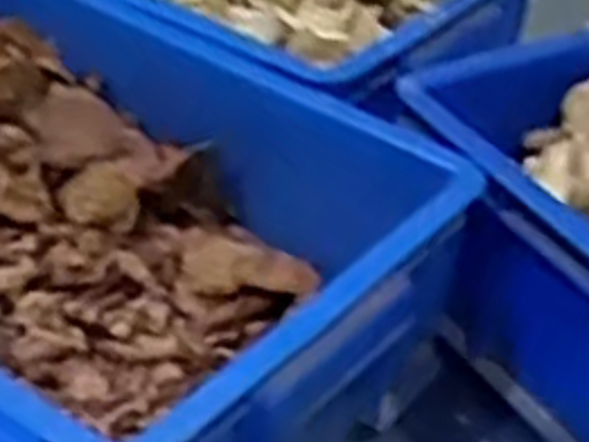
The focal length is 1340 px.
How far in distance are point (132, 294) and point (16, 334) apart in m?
0.07

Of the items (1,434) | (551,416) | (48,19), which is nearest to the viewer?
(1,434)

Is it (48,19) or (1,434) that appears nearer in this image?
(1,434)

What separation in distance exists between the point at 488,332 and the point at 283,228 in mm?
122

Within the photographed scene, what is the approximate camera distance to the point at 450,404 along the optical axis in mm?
678

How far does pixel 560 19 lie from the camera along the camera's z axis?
124.0 centimetres

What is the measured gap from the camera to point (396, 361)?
2.199 ft

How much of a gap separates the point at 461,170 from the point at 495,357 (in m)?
0.11

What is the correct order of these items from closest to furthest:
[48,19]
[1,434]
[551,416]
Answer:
[1,434]
[551,416]
[48,19]

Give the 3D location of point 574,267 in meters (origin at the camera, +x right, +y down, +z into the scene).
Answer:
(0.127, 0.021, 0.600)

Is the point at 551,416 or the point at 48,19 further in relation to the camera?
the point at 48,19

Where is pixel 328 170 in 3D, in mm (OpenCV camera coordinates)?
(17, -25, 674)

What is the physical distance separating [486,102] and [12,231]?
25.7 cm

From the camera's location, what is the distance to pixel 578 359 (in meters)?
0.63

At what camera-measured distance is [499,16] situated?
81.4 centimetres

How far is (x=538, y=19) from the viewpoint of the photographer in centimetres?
124.6

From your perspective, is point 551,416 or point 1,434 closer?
point 1,434

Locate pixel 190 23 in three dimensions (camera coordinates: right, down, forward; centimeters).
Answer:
(-5.4, -10.3, 71.4)

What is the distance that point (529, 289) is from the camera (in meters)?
0.64

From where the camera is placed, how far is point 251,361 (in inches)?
20.68

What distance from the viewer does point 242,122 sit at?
0.70 m

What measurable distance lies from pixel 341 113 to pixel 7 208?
0.17 metres

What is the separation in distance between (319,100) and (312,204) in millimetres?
57
